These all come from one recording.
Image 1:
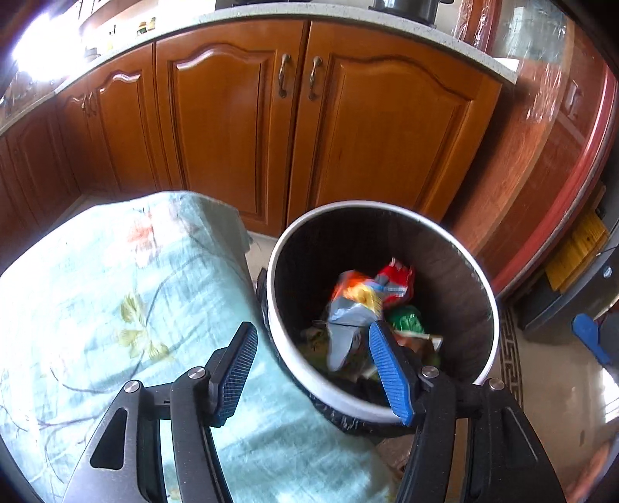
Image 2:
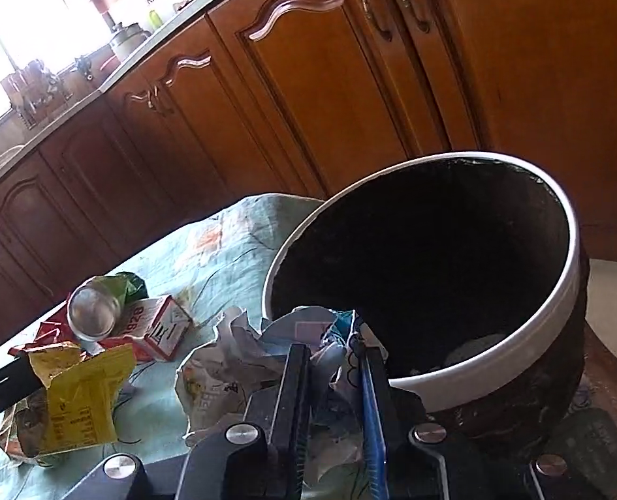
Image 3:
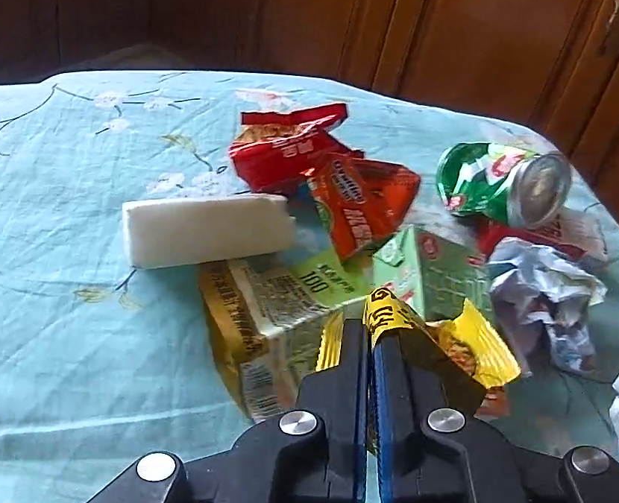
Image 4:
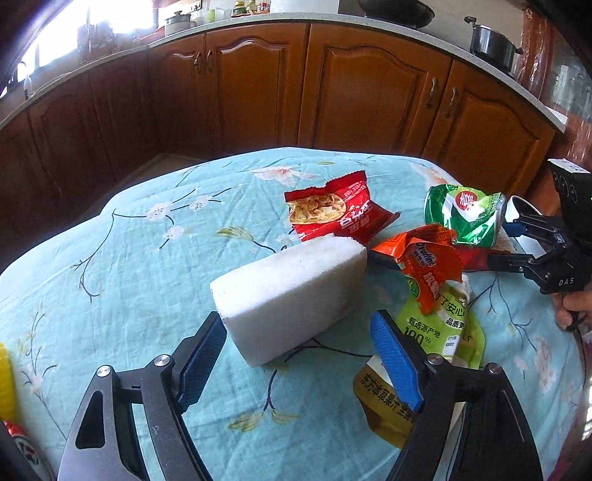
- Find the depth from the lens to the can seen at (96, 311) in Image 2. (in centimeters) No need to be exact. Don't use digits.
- thirty centimetres
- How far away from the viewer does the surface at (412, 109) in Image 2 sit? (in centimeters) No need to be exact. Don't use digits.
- sixty-seven centimetres
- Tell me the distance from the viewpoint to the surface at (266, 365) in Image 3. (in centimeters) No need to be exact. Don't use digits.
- twenty-one centimetres
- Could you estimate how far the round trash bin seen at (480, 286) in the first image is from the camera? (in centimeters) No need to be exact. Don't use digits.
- nineteen centimetres
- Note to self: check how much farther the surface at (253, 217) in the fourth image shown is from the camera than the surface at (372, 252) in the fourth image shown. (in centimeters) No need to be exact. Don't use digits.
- five centimetres
